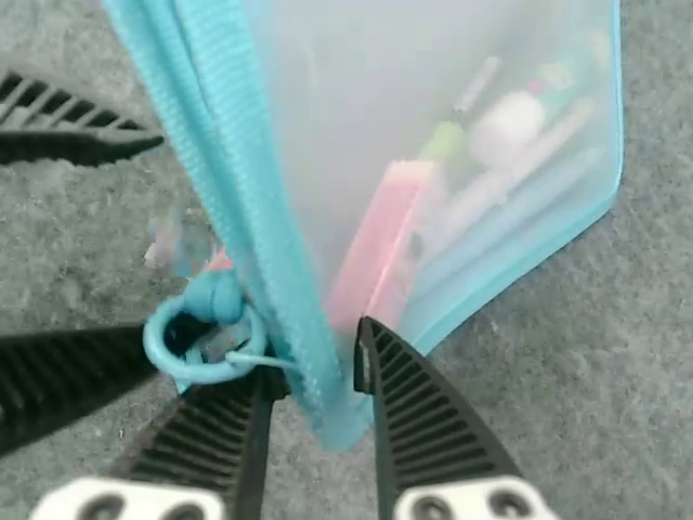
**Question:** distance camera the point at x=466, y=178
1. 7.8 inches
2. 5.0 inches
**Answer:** 1

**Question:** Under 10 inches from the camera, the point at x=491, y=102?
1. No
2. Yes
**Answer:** 2

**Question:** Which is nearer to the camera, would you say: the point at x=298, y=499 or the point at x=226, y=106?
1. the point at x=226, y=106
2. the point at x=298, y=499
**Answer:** 1

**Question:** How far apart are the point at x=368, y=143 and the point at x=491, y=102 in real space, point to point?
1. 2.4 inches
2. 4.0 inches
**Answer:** 1

